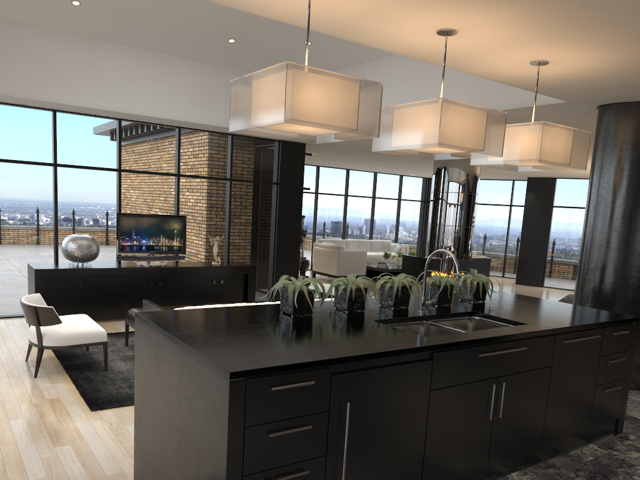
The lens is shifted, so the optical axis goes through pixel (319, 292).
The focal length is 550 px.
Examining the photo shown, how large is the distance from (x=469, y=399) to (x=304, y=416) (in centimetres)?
105

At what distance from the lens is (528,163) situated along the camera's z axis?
3808 mm

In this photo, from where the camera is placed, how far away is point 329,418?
7.74 feet

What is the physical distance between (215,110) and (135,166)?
4.64 ft

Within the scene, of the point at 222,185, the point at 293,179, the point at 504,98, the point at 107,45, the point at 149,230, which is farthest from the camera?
the point at 293,179

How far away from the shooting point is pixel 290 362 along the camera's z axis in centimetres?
221

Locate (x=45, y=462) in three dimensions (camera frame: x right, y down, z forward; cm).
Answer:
(-173, 107, 348)

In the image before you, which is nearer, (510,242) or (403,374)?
(403,374)

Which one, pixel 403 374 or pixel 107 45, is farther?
pixel 107 45

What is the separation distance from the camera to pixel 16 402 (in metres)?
4.43

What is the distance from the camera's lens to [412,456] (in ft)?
8.87

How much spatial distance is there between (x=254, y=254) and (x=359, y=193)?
678cm

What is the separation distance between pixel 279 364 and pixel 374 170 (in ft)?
43.4

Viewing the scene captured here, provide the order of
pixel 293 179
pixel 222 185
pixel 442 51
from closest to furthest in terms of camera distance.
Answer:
1. pixel 442 51
2. pixel 222 185
3. pixel 293 179

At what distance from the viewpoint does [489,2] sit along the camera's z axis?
8.92ft

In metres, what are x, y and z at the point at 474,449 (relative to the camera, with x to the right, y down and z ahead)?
(0.83, 0.85, 2.98)

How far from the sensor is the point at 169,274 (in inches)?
301

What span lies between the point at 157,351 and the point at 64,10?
529 cm

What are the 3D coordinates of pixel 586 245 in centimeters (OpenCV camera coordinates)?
(246, -43, 510)

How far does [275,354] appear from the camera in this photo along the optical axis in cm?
232

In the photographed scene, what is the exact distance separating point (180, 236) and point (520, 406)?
5.95 meters

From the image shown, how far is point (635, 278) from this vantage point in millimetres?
4872

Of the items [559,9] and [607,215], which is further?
[607,215]
